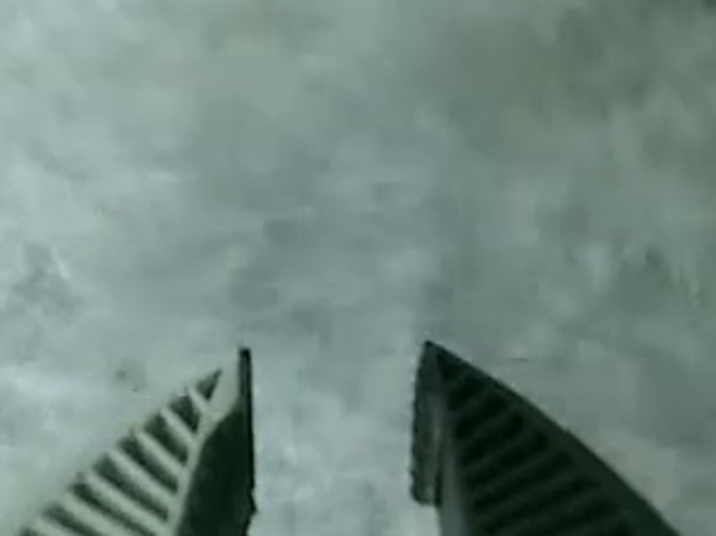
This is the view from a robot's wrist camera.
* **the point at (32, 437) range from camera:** 13.8 centimetres.
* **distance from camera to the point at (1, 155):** 13.0 centimetres.
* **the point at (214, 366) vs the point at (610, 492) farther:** The point at (214, 366).
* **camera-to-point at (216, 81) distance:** 12.6 centimetres.
